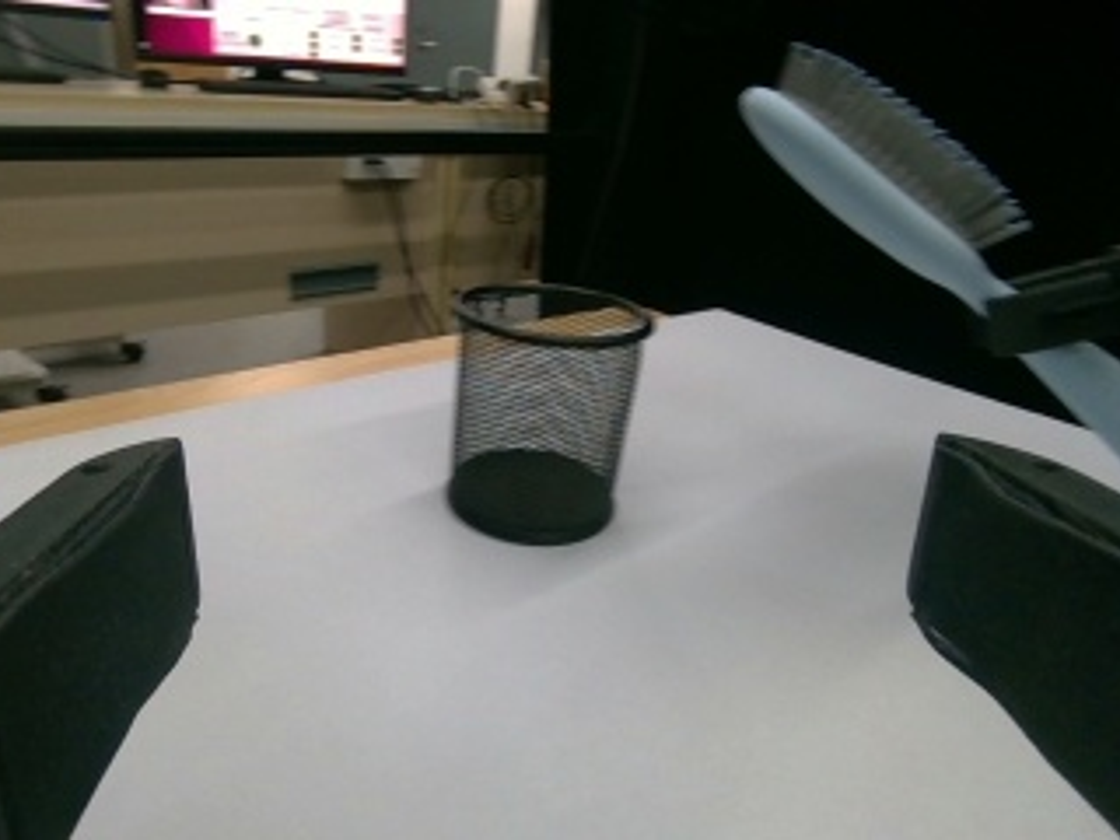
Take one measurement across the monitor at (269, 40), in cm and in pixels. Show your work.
Real span ≈ 62.0 cm
Edge pixels: (120, 40), (404, 40)
Apparent span = 404 - 120 = 284 px
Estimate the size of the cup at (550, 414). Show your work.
Real span ≈ 12.6 cm
Edge pixels: (545, 545), (555, 286)
Apparent span = sqrt((555 - 545)^2 + (545 - 286)^2) = 259 px
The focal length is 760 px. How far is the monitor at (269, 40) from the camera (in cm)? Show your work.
Depth = focal length * real span / apparent span = 760 * 62.0 / 284 = 165.9 cm
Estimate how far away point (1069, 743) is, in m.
0.07
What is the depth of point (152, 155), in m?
1.04
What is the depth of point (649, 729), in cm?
24.6
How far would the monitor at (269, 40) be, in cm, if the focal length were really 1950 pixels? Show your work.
Depth = focal length * real span / apparent span = 1950 * 62.0 / 284 = 425.7 cm
